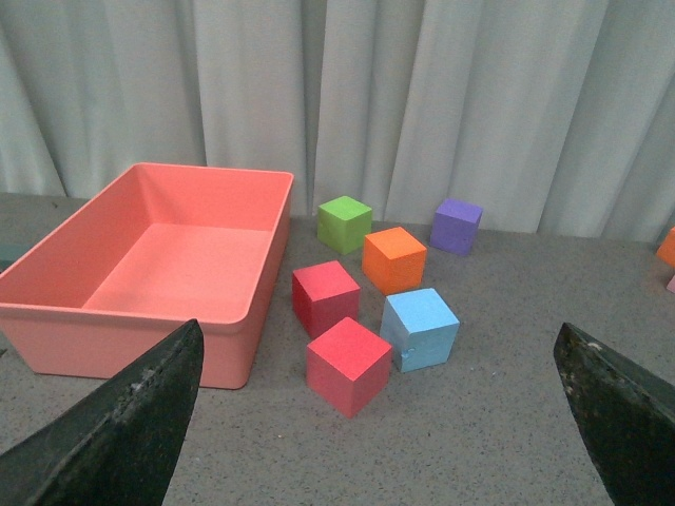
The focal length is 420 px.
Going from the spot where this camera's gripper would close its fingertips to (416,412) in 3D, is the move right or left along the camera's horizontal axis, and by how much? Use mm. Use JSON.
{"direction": "right", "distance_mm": 67}

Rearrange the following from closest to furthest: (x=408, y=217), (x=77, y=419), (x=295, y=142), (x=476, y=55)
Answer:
1. (x=77, y=419)
2. (x=476, y=55)
3. (x=295, y=142)
4. (x=408, y=217)

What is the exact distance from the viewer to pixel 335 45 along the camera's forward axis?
57.1cm

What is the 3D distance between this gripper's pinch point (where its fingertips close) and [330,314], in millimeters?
375

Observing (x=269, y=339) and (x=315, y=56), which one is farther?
(x=315, y=56)

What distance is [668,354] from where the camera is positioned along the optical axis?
1.633 ft

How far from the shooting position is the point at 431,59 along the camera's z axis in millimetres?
575

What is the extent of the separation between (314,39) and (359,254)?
31.8cm

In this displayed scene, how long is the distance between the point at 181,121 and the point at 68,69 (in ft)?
0.610

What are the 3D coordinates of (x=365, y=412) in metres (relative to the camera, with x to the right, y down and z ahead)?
(0.027, 0.148, 0.406)

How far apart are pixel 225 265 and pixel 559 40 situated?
54.9cm

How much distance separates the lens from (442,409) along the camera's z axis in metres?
0.413

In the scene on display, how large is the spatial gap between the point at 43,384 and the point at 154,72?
45.0 centimetres

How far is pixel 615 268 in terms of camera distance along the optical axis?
0.653 metres

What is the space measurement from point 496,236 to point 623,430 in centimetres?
67.6

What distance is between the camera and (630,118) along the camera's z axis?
612mm

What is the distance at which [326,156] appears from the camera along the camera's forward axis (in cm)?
66.8

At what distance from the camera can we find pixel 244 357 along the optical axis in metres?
0.395

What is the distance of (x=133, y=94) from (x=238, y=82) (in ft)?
0.526

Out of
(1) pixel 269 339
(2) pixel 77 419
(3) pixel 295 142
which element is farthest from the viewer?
(3) pixel 295 142

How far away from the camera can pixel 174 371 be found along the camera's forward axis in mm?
83

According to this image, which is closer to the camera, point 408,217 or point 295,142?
point 295,142

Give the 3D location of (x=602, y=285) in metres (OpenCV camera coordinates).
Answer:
(0.390, 0.038, 0.612)

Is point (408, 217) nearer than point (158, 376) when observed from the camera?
No

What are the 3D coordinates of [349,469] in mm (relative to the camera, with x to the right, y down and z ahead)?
(11, 180, 357)

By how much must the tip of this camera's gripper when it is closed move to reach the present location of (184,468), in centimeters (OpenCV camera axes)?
(-13.8, 15.7, 24.8)

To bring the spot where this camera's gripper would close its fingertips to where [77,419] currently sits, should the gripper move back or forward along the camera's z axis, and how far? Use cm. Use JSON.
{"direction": "back", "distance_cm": 3.5}
